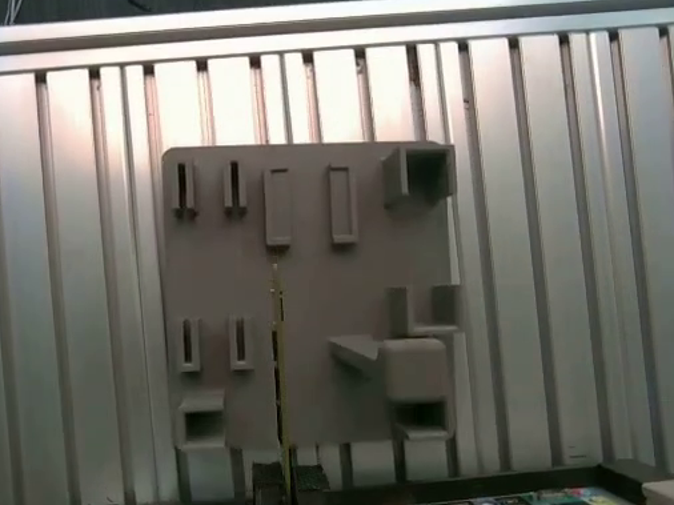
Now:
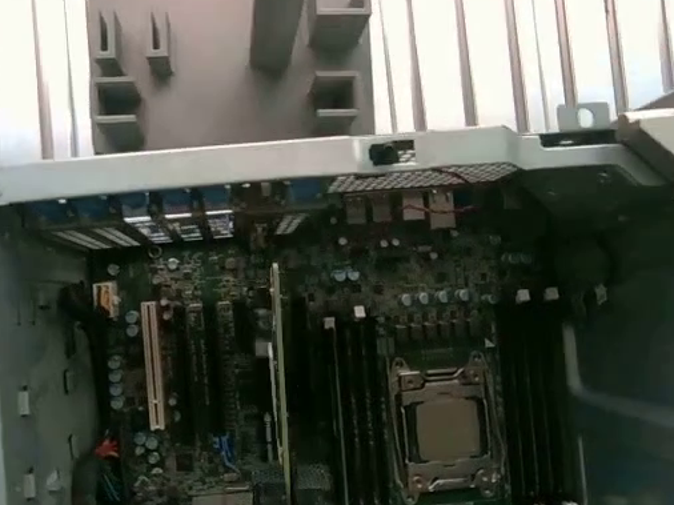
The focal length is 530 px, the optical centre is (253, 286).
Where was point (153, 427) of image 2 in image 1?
out of view
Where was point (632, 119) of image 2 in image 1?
out of view
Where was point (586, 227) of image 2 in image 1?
out of view
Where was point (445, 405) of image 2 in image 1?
out of view
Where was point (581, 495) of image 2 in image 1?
out of view
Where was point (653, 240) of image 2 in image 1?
out of view
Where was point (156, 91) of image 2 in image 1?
[236, 385]
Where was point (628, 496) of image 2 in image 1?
out of view
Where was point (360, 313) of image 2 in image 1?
out of view
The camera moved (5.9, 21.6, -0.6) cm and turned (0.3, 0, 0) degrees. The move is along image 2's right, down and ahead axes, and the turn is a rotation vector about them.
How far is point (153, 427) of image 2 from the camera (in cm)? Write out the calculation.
Same point in image 1: out of view, so can't triangulate
Estimated depth ≈ 34.9 cm
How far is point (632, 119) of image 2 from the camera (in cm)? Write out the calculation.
Same point in image 1: out of view, so can't triangulate
Estimated depth ≈ 23.5 cm
